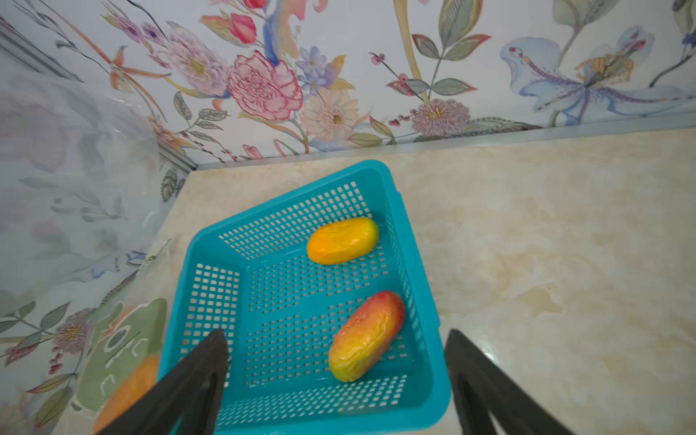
* **remaining stroke from the jaw tips to the yellow mango at 365,336 (cm):** 12.6
* **range to the yellow fruit at 346,239 (cm):** 34.4
* **the yellow mango at 365,336 left-right relation to gripper:** right
* **lateral move to align with the yellow fruit at 346,239 (cm; use signs: + is right):** 0.7
